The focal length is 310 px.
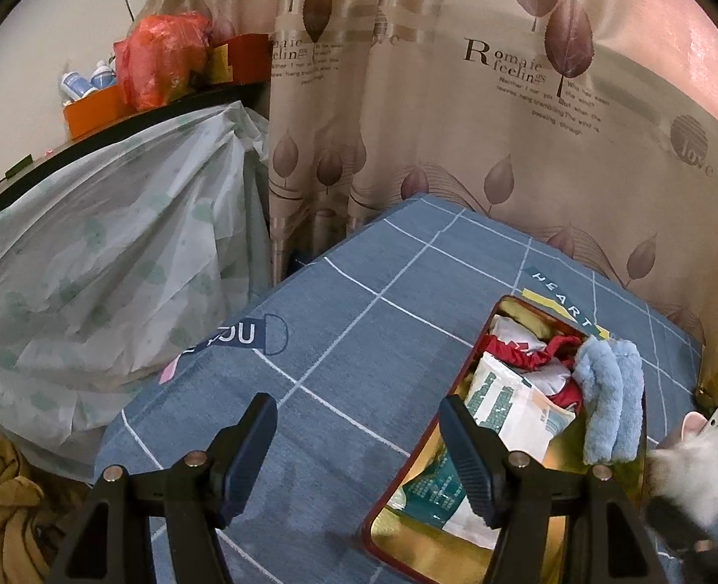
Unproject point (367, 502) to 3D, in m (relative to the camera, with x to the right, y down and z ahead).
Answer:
(0.006, 0.135, 0.163)

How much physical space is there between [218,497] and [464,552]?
6.69 inches

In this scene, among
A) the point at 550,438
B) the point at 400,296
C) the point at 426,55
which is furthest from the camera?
the point at 426,55

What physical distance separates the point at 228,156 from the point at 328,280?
43.4cm

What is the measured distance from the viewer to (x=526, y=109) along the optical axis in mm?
346

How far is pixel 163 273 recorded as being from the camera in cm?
53.3

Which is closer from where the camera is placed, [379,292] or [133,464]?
[133,464]

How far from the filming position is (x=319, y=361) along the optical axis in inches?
9.70

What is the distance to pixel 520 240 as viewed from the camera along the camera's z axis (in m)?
0.44

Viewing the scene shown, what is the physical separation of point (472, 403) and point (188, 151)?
62.8 centimetres

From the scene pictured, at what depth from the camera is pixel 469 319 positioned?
30.0 centimetres

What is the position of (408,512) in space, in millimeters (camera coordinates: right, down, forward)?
(31, 132, 148)

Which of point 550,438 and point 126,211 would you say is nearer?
point 550,438

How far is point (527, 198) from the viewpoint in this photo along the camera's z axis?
43.0cm

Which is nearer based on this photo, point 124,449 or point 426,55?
point 124,449

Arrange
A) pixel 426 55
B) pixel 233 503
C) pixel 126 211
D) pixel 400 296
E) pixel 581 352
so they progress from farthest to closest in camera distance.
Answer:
pixel 126 211
pixel 426 55
pixel 400 296
pixel 581 352
pixel 233 503

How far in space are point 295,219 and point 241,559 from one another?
1.998ft

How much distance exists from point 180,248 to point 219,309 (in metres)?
0.17

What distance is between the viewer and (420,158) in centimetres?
51.0

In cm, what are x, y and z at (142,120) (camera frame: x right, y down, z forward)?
(-40.1, -33.2, 39.6)

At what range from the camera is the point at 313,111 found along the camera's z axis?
49.2 centimetres

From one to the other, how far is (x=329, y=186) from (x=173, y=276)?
39.0cm

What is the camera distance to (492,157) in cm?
43.1
